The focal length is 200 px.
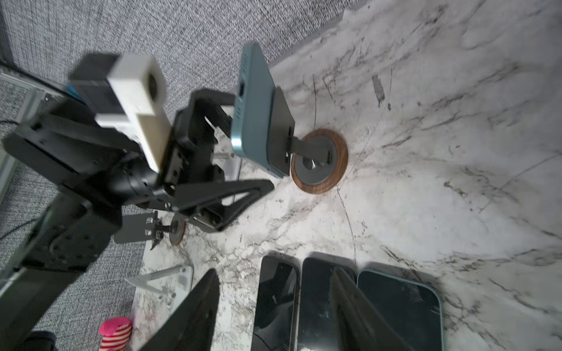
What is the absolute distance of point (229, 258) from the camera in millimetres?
381

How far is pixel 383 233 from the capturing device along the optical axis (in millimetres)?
215

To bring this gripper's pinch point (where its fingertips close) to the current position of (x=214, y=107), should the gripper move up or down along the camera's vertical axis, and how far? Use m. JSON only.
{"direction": "up", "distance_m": 0.110}

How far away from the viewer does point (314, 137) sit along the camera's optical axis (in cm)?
29.9

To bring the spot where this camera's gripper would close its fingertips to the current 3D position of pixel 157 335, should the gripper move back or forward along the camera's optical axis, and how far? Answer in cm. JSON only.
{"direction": "back", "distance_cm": 3.6}

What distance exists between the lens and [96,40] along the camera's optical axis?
1.575 feet

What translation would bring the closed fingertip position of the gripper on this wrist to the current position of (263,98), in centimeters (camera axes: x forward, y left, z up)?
(5.2, 0.6, 10.0)

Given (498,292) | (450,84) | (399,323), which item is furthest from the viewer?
(450,84)

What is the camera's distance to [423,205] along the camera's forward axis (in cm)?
19.7

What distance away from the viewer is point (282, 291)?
10.87 inches

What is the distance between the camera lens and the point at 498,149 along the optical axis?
17.0 cm

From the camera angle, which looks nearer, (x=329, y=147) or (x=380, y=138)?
(x=380, y=138)

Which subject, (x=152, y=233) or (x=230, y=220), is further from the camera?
(x=152, y=233)

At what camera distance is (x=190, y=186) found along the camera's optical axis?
6.59 inches

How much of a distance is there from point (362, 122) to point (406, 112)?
49 mm

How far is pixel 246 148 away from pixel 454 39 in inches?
10.24

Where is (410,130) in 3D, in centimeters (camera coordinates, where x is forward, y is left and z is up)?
(22.0, -15.5, 4.0)

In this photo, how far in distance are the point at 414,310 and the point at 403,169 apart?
12.6cm

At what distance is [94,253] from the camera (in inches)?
8.42

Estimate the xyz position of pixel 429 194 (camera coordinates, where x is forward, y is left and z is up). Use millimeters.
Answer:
(195, -156, -25)

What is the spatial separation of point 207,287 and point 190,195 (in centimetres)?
9.8

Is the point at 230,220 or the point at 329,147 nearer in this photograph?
the point at 230,220

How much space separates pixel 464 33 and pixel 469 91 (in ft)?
0.214

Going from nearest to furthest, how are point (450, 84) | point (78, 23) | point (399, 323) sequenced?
point (399, 323), point (450, 84), point (78, 23)

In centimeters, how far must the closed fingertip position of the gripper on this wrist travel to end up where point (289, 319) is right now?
21.3

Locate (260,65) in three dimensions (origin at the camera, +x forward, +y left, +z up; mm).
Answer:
(134, 9, 66)

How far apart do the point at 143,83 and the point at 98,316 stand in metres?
0.903
